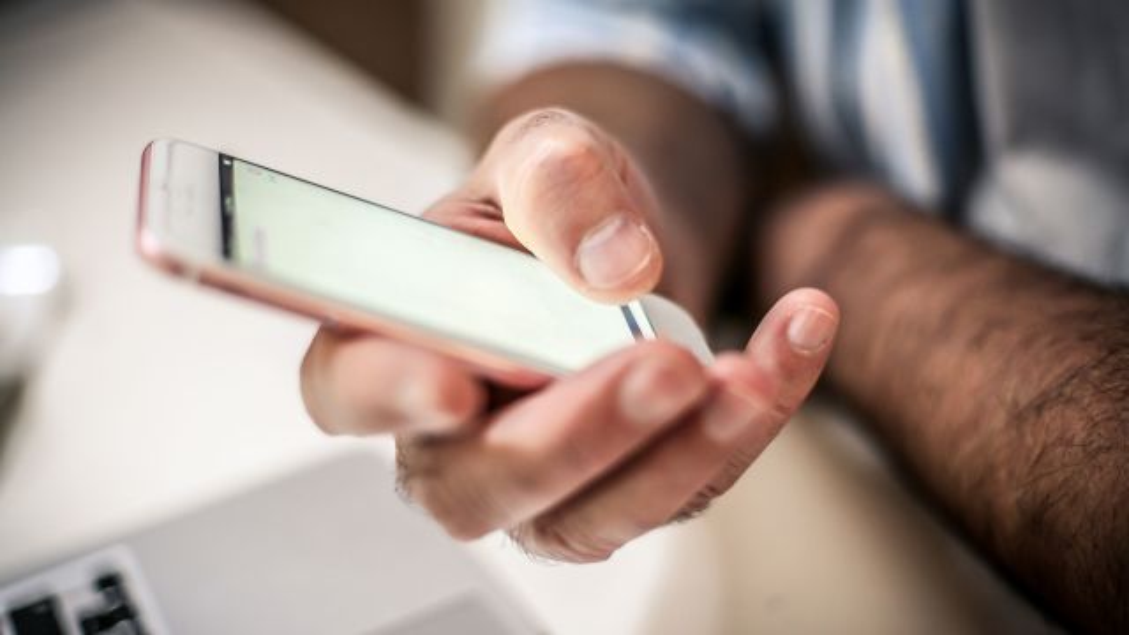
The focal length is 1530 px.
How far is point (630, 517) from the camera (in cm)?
29.9
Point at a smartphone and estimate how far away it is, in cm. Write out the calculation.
Position in the image: (380, 267)
Opposite edges: (142, 198), (708, 357)
Span in the image = √((708 − 142)² + (357 − 198)²) = 588 px
Real span ≈ 12.0 cm
Depth = focal length × real span / span in the image = 1530 × 12.0 / 588 = 31.2 cm
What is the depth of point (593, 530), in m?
0.30
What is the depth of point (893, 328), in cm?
42.9
